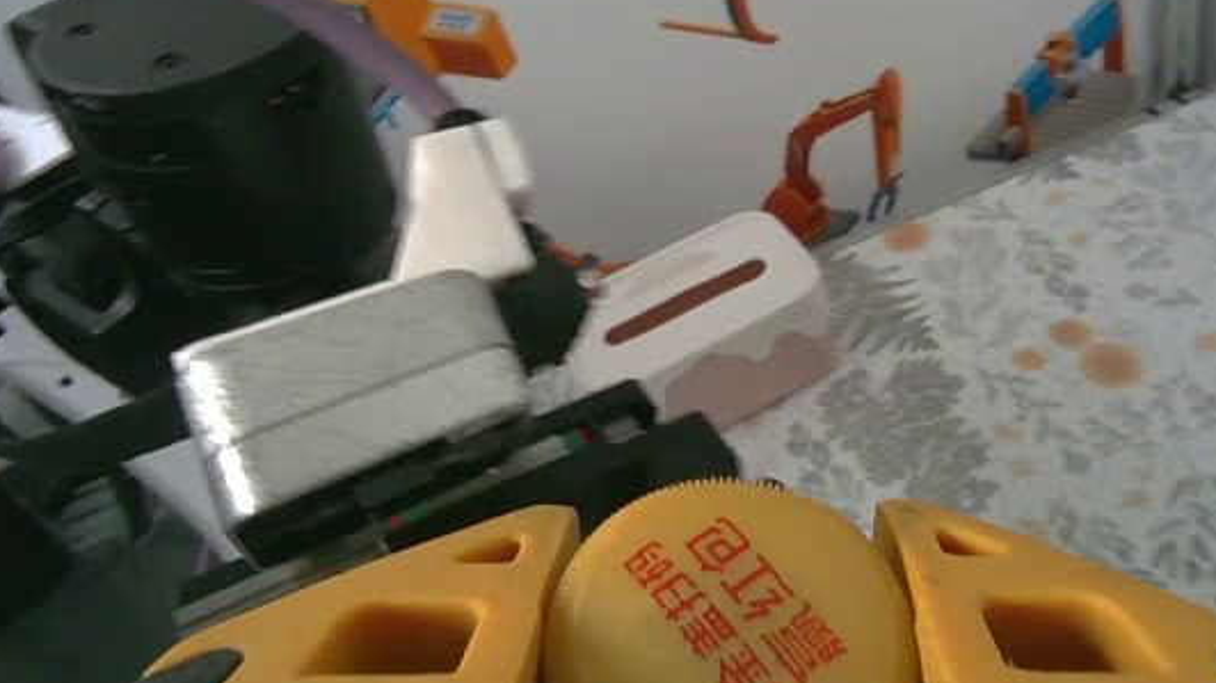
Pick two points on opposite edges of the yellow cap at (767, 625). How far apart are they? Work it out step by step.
Actual span ≈ 3.0 cm
Edges: (545, 625), (910, 625)
Span in the image = 910 - 545 = 365 px
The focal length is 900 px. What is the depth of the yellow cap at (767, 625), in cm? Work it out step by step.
Depth = focal length × actual span / span in the image = 900 × 3.0 / 365 = 7.4 cm
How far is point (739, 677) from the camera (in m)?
0.07
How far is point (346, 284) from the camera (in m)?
0.21
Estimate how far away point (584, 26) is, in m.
0.71
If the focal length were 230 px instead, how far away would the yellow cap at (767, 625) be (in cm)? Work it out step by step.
Depth = focal length × actual span / span in the image = 230 × 3.0 / 365 = 1.9 cm
